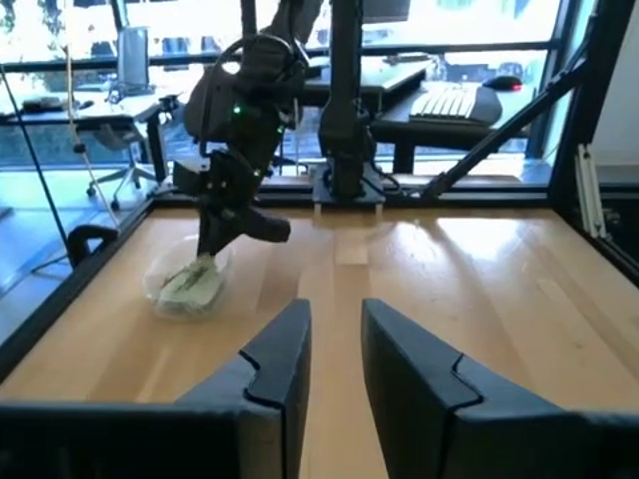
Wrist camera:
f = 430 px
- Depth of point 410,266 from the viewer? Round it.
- Estimated at 24 in.
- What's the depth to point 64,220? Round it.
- Looks like 94 in.
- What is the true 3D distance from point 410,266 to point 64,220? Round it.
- The distance is about 95 in.
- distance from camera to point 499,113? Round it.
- I'd estimate 41 in.
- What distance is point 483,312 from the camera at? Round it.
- 20 in or so.
